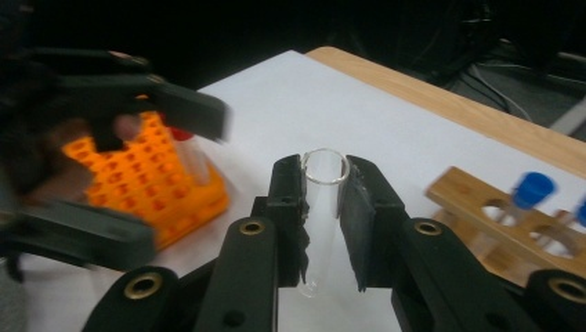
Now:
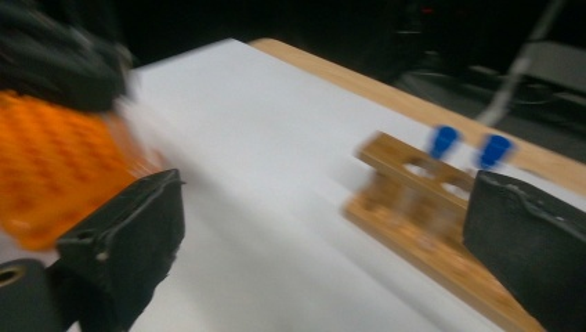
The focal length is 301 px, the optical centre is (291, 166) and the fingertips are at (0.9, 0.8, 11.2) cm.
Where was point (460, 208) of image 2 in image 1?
[547, 263]
